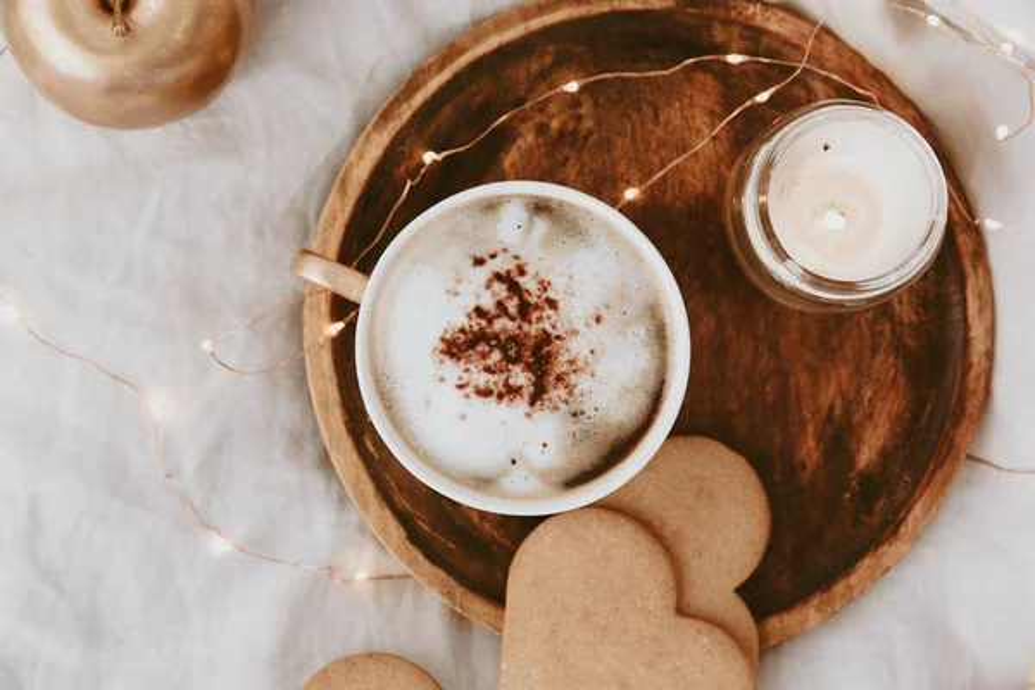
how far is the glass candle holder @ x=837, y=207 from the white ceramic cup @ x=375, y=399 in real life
15.4 centimetres

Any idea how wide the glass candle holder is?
6.3 centimetres

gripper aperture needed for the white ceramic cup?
9.4 centimetres

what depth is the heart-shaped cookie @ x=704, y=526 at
47.0 centimetres

